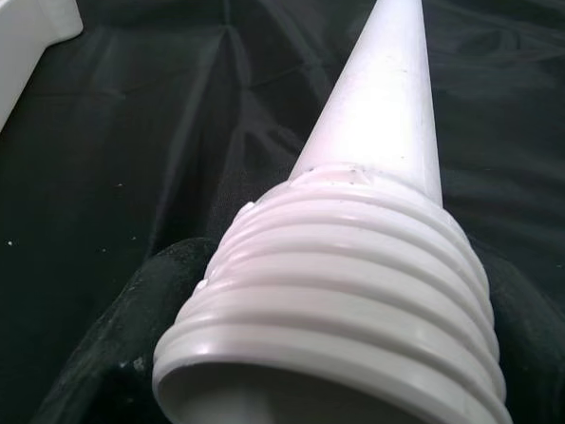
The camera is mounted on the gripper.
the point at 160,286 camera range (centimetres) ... 6.5
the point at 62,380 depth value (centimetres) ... 5.4
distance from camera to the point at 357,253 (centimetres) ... 5.3
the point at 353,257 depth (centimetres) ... 5.3
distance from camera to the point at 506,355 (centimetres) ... 6.2
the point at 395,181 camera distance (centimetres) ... 6.7
